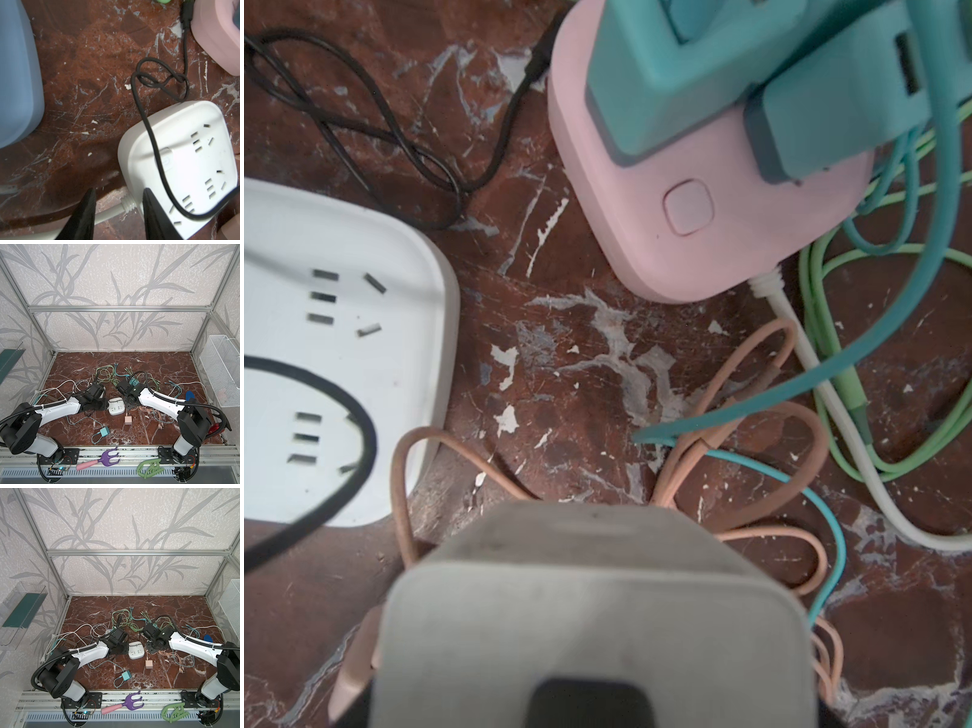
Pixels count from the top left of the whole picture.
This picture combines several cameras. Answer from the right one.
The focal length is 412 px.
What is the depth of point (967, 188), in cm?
18.2
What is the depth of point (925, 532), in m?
0.195
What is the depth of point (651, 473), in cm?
17.9
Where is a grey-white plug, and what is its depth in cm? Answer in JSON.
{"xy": [594, 629], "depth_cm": 5.2}
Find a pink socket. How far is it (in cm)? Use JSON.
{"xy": [707, 207], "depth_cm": 13.6}
